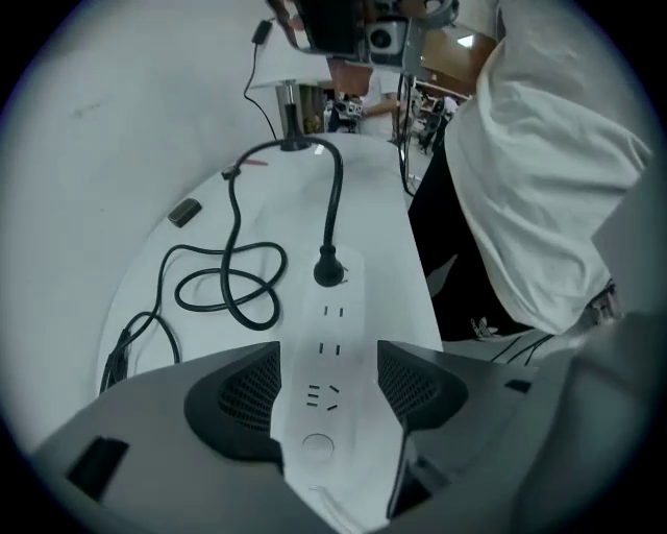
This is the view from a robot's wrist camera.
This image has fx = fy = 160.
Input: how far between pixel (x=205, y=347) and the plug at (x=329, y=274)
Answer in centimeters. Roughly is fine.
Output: 16 cm.
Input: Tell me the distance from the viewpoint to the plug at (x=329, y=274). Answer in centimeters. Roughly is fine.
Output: 17 cm.
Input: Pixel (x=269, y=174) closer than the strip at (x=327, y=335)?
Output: No.
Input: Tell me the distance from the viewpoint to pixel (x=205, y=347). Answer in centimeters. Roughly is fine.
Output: 13 cm.
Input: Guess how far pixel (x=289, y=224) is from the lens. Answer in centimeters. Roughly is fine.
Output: 24 cm.
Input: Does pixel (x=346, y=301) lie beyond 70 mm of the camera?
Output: Yes.
